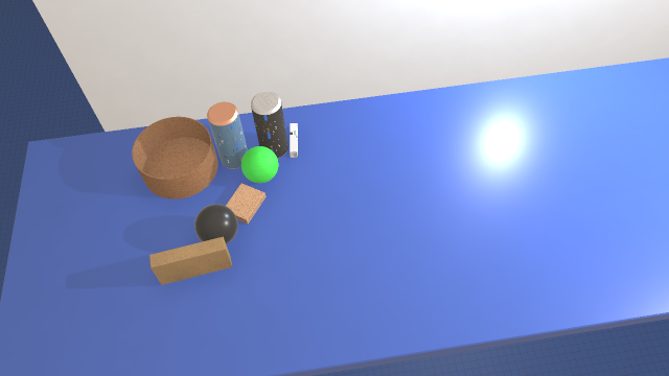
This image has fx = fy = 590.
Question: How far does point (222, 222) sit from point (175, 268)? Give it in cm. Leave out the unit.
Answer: 10.3

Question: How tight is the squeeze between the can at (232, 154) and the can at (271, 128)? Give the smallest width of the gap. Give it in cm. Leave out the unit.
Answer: 2.3

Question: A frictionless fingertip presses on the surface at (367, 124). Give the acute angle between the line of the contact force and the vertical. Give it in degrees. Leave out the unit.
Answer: 0

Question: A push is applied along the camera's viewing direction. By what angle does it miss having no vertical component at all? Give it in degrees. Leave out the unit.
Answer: 56

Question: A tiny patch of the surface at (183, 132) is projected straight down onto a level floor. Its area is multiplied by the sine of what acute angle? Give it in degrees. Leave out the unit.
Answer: 2

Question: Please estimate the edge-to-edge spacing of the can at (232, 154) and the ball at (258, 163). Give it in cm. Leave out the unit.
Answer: 0.7

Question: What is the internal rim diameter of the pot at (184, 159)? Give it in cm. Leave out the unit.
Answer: 13.7

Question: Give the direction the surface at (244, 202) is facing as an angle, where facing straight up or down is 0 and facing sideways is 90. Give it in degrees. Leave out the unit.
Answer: 0

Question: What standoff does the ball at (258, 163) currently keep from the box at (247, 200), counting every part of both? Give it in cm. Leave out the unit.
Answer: 1.0

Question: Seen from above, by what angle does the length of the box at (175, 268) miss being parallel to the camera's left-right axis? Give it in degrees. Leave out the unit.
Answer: 15

